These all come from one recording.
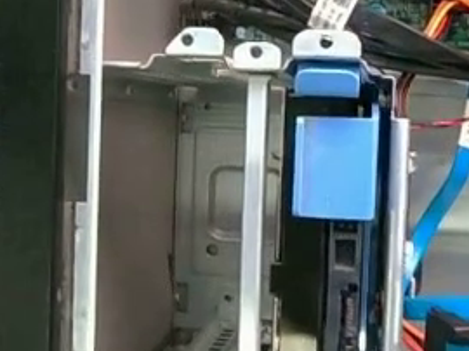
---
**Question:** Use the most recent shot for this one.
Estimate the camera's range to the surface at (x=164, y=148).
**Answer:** 31.9cm

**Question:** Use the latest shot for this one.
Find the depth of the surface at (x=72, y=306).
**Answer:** 18.0cm

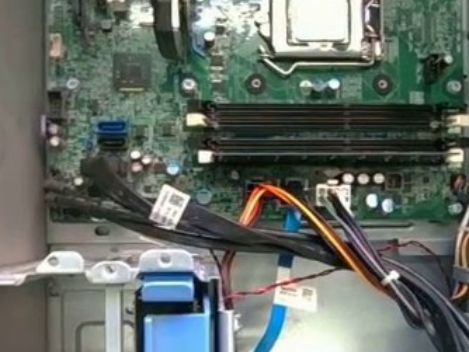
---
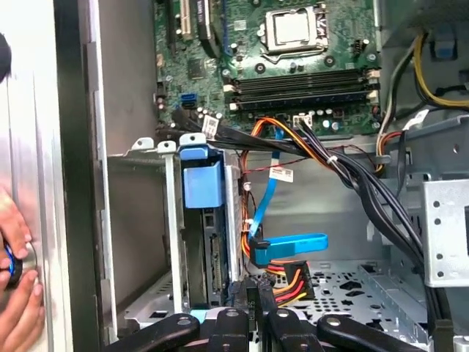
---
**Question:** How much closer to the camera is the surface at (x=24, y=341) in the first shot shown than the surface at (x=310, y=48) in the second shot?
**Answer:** 15.3cm

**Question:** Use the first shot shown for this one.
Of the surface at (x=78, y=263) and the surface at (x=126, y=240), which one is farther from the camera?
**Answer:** The surface at (x=126, y=240)

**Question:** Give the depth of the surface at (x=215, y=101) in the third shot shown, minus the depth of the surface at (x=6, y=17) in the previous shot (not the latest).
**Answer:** 5.9cm

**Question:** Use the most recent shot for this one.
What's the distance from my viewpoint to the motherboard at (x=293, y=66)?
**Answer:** 30.9cm

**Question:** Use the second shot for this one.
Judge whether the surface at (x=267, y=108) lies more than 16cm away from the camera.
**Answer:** Yes

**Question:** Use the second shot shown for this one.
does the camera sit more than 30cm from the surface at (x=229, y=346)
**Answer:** No

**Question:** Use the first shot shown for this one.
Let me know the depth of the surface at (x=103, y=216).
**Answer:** 24.8cm

